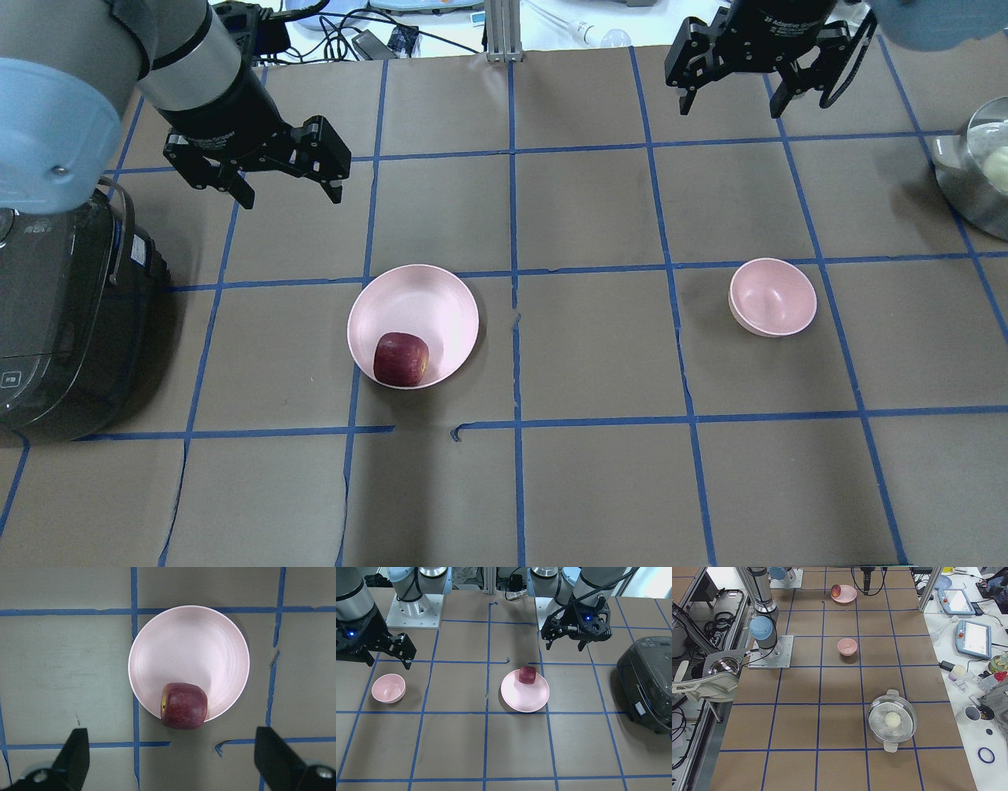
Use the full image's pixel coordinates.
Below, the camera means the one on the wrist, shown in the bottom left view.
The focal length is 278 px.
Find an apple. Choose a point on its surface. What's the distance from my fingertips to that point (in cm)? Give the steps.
Where the fingertips would meet: pixel (171, 734), depth ≈ 15.9 cm
Apple: pixel (183, 706), depth ≈ 40.8 cm
Ahead = object depth - fingertip depth = 40.8 - 15.9 = 24.9 cm
Right of the fingertips ≈ 3.6 cm
Down from the fingertips ≈ 1.8 cm
Distance = √(ahead² + right² + down²) = √(24.9² + 3.6² + 1.8²) = 25.2 cm
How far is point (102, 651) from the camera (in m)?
0.47
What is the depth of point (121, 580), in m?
0.44
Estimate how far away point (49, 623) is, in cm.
45.6
